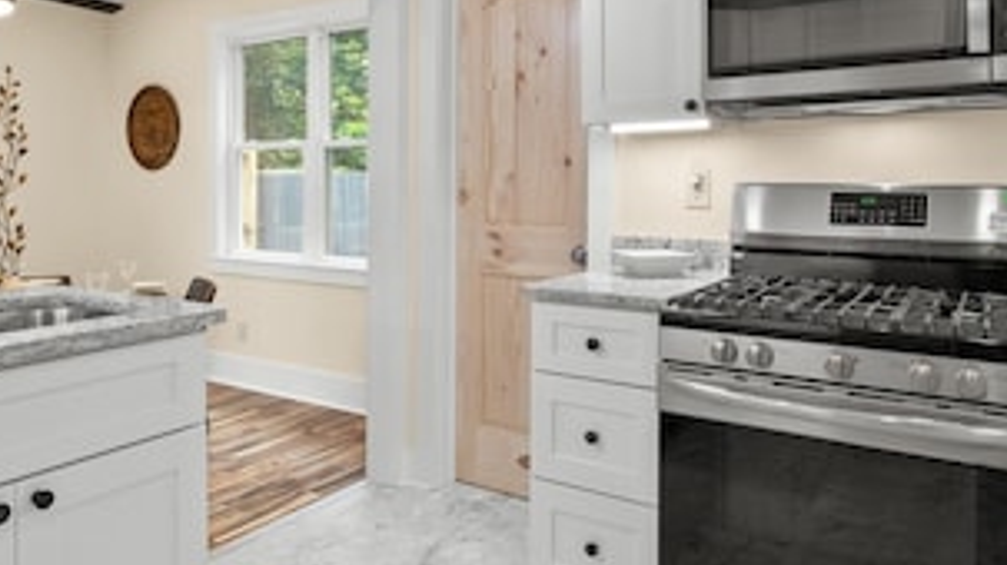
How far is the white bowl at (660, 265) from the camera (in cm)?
264.6
